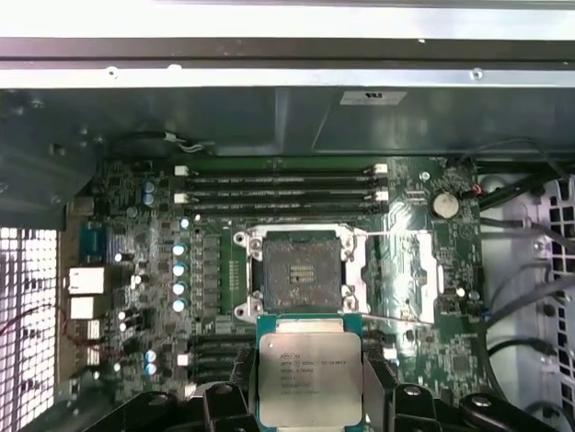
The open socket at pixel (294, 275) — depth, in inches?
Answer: It's 10.9 in away.
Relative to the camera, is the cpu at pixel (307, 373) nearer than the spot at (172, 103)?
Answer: Yep.
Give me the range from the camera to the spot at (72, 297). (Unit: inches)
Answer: Estimated at 9.7 in.
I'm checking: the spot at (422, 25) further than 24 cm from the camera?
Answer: Yep.
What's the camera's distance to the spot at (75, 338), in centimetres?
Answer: I'd say 25.4 cm.
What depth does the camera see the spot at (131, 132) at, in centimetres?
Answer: Roughly 22.4 cm.
